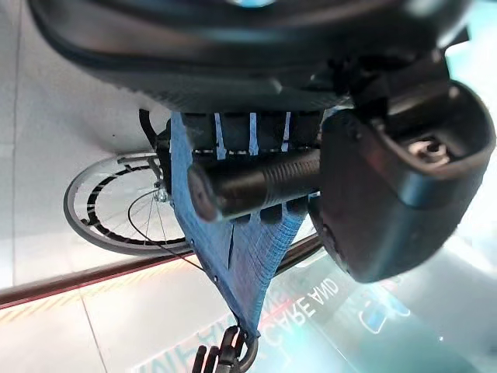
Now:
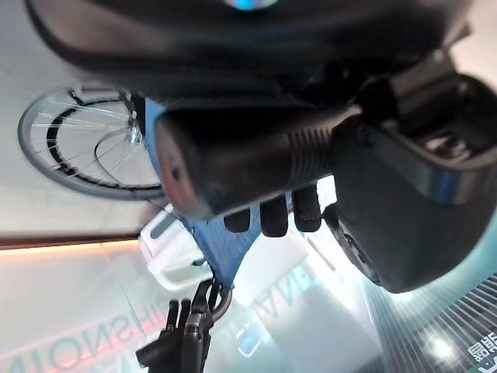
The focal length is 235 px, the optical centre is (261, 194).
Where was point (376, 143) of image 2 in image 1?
on the gripper
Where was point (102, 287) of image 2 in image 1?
hidden
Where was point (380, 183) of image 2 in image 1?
on the gripper
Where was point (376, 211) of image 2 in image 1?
on the gripper
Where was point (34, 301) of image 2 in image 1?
[208, 289]
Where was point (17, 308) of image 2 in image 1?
[201, 294]
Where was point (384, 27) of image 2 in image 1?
on the gripper
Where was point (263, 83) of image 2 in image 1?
on the gripper
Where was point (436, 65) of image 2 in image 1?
on the gripper
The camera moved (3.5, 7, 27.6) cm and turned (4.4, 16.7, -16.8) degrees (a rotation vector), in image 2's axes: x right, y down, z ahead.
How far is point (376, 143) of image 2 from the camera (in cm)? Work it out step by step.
In image 1: it moves with the camera, so can't triangulate
Depth by eye ≈ 5.4 cm
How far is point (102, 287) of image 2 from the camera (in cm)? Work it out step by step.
In image 1: hidden, so can't triangulate
Depth by eye ≈ 116.3 cm
